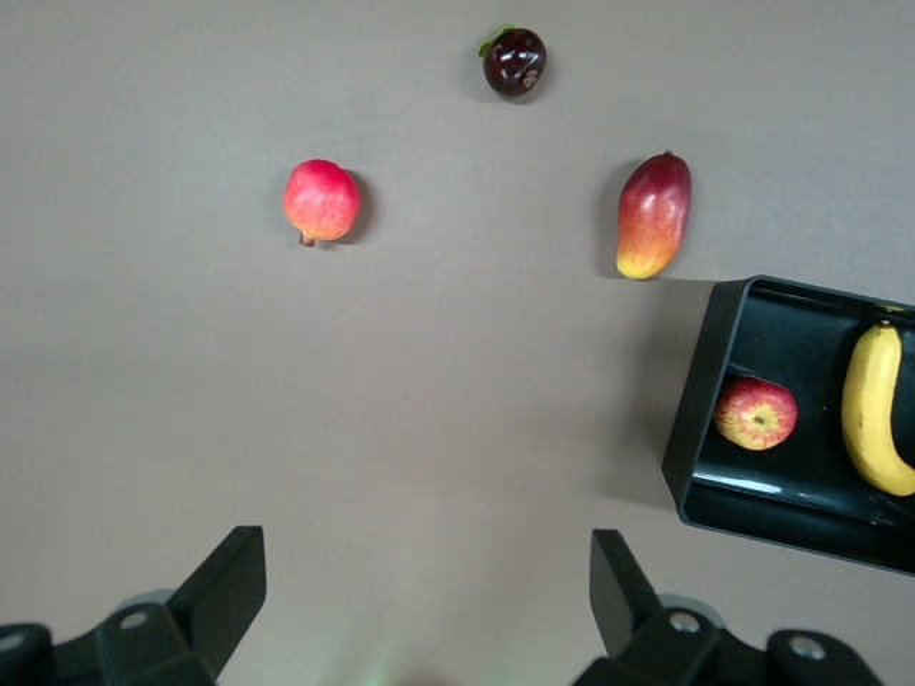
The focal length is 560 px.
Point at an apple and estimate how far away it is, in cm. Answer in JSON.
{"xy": [754, 408], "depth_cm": 54.1}
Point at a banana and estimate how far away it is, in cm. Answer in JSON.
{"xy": [875, 363], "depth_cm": 54.8}
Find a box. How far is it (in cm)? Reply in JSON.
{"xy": [795, 493], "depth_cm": 61.5}
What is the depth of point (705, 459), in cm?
61.8
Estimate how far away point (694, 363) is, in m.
0.587
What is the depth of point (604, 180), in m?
0.575
